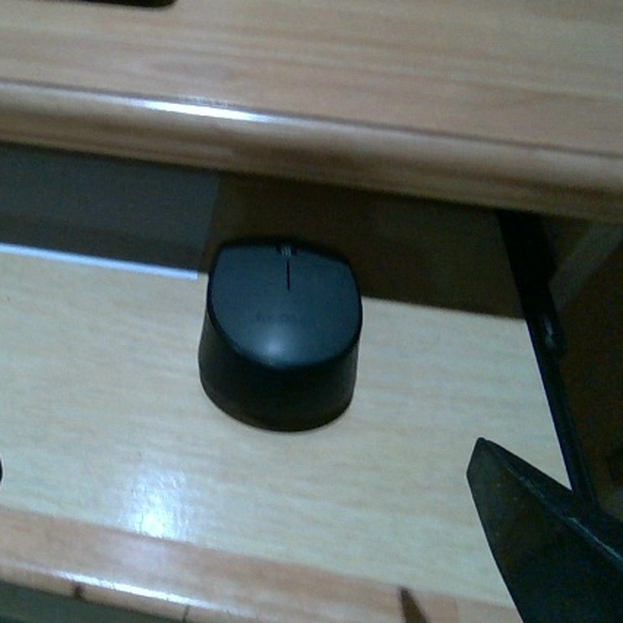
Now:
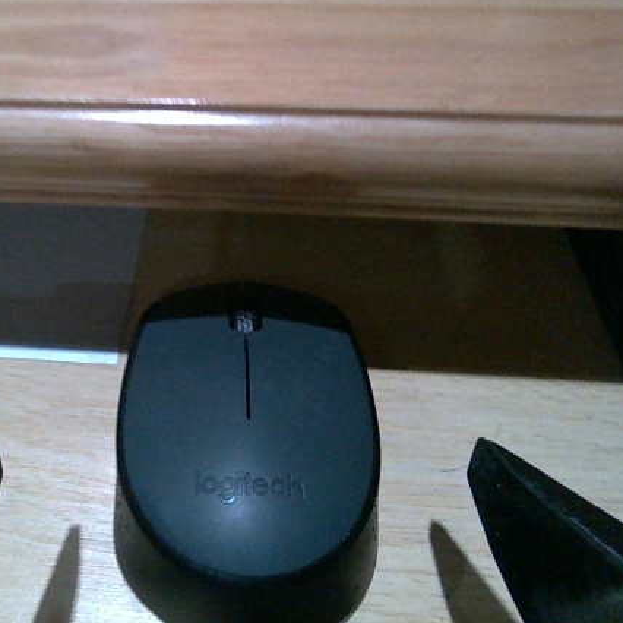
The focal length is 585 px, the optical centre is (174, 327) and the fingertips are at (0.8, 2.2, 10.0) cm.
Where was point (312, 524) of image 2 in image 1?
[320, 342]
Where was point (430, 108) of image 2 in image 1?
[408, 126]
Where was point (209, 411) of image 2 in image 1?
[264, 286]
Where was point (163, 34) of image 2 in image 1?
[260, 74]
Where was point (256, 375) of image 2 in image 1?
[293, 273]
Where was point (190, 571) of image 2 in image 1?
[251, 361]
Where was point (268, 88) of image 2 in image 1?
[318, 107]
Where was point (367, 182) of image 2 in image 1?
[371, 163]
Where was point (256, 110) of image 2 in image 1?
[312, 118]
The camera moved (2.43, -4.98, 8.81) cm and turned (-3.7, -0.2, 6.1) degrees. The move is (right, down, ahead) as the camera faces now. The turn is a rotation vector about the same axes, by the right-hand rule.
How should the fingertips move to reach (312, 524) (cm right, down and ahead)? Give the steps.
Match in image 1: (320, 342)
Lens distortion: small
With the camera's turn undone = (320, 342) rotated by (3.7, 0.2, -6.1) degrees = (321, 289)
Shift in y = 289 - 524 = -235 px
Pixels from centre = 289 - 327 = -38 px
Depth = (focal length * move down - pixels from centre * move ahead) / shift = (585 * (-4.98) - (-38) * 8.81) / (-235) = (-2913.3 - (-334.78)) / (-235) = -2578.52 / (-235) = 11.0 cm
Right of the camera = (x - centre x) * depth / focal length = (312 - 174) * 11.0 / 585 = 2.6 cm
Down from the camera = (y - centre y) * depth / focal length = (524 - 327) * 11.0 / 585 = 3.7 cm
Offset = (right, down, depth) - fingertips = (2.6, 3.7, 11.0) - (0.8, 2.2, 10.0) = (1.8, 1.5, 1.0) cm
Between the fingers? maybe
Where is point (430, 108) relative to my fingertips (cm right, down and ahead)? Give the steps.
Match in image 1: (408, 126)
Lens distortion: small
With the camera's turn undone = (408, 126) rotated by (3.7, 0.2, -6.1) degrees = (391, 58)
Shift in y = 58 - 108 = -50 px
Pixels from centre = 58 - 327 = -269 px
Depth = (focal length * move down - pixels from centre * move ahead) / shift = (585 * (-4.98) - (-269) * 8.81) / (-50) = (-2913.3 - (-2369.89)) / (-50) = -543.41 / (-50) = 10.9 cm
Right of the camera = (x - centre x) * depth / focal length = (430 - 174) * 10.9 / 585 = 4.8 cm
Down from the camera = (y - centre y) * depth / focal length = (108 - 327) * 10.9 / 585 = -4.1 cm
Offset = (right, down, depth) - fingertips = (4.8, -4.1, 10.9) - (0.8, 2.2, 10.0) = (4.0, -6.3, 0.9) cm
Between the fingers? no
